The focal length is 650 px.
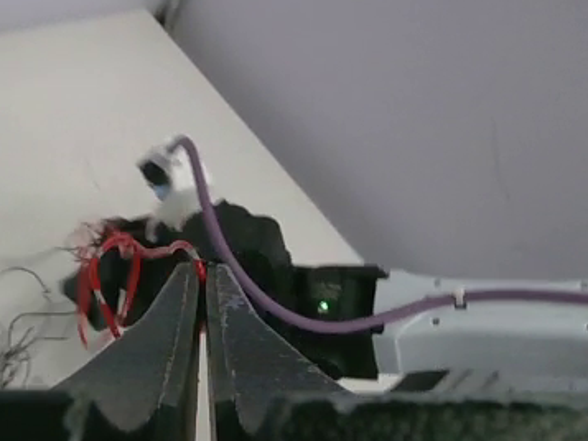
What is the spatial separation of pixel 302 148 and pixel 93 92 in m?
0.332

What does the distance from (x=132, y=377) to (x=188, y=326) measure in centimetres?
2.3

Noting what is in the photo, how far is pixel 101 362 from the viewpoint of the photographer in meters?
0.087

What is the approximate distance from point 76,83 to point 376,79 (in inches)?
16.45

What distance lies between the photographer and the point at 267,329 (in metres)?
0.101

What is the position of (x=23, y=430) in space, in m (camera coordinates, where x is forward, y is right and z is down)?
(0.031, -0.014, 0.011)

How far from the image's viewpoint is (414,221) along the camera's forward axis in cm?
95.3

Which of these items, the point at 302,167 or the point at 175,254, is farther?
the point at 302,167

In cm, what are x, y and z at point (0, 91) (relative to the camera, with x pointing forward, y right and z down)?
(80.5, -38.5, -16.9)

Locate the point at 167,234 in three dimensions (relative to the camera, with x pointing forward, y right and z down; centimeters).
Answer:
(49.6, -10.0, 1.1)

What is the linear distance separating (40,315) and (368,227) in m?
0.518

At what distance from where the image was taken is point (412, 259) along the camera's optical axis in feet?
3.197

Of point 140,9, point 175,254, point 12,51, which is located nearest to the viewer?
point 175,254

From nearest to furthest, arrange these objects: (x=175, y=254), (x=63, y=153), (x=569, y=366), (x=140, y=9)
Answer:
(x=569, y=366)
(x=175, y=254)
(x=63, y=153)
(x=140, y=9)

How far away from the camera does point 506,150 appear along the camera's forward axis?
835mm

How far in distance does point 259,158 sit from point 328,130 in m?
0.111

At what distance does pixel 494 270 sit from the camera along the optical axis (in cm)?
90.5

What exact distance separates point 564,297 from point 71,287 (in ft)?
1.270

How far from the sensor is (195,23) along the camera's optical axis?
107.0 centimetres

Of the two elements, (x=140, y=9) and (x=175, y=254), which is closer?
(x=175, y=254)

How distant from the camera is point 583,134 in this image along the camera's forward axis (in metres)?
0.773

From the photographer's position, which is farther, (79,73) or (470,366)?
(79,73)

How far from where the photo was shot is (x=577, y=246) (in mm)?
827
